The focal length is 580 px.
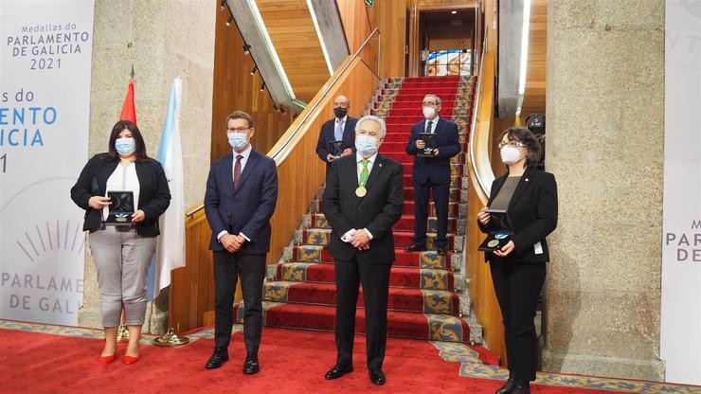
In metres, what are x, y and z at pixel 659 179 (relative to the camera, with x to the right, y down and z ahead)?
(1.80, -0.10, 3.39)

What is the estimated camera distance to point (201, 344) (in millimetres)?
3820

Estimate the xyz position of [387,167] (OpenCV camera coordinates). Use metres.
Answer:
(0.20, -0.16, 3.14)

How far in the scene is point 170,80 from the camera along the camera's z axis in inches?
171

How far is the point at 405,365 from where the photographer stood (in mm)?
3439

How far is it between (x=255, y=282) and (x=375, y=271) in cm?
72

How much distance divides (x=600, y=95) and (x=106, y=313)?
10.5 feet

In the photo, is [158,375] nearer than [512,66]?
Yes

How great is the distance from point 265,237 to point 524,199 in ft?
4.71

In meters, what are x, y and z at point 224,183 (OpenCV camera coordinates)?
(-0.72, -0.08, 3.35)

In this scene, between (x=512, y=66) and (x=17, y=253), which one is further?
(x=512, y=66)

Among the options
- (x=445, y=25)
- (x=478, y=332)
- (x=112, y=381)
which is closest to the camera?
(x=112, y=381)

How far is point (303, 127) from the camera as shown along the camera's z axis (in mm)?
5902

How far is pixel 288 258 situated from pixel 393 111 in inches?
155

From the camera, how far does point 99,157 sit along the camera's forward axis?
11.6 ft

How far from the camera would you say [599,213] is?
3.44 meters

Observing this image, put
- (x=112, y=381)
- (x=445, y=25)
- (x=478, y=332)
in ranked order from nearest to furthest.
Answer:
(x=112, y=381), (x=478, y=332), (x=445, y=25)

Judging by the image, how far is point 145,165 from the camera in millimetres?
3498

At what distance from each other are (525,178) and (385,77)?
9.47 meters

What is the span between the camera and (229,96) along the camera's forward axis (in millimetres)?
8797

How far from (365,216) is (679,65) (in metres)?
2.05

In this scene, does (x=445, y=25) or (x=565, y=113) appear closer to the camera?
(x=565, y=113)

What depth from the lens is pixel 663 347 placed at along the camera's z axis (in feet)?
11.0
